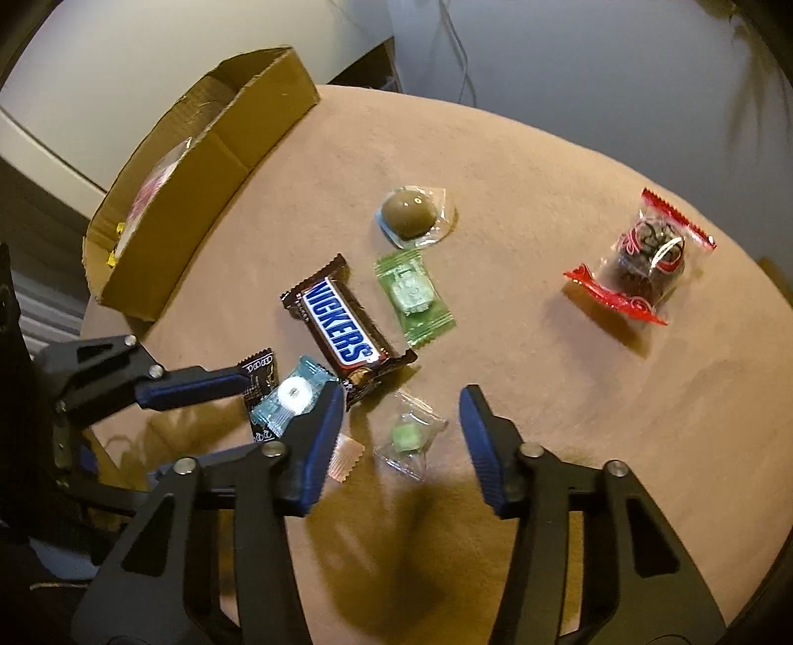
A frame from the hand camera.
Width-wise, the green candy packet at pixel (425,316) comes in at 0.9 inches.
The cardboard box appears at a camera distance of 6.7 inches.
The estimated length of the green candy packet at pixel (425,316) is 1.9 inches.
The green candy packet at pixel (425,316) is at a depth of 5.8 inches.
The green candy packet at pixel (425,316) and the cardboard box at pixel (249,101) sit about 8.1 inches from each other.
